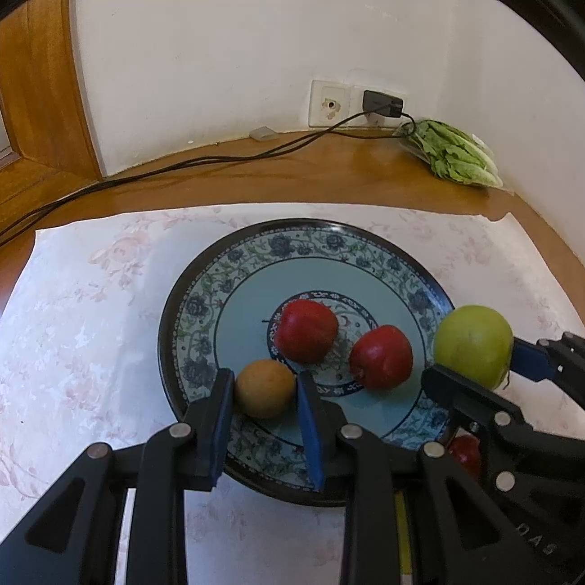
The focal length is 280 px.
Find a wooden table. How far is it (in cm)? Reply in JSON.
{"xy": [319, 180], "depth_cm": 28.5}
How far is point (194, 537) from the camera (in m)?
0.089
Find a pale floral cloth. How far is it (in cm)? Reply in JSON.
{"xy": [85, 315], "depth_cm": 15.6}
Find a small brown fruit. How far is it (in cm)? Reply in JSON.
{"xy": [265, 389], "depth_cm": 10.9}
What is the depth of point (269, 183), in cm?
27.6
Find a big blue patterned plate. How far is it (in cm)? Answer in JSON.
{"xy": [229, 279], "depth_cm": 16.7}
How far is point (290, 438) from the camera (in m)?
0.117
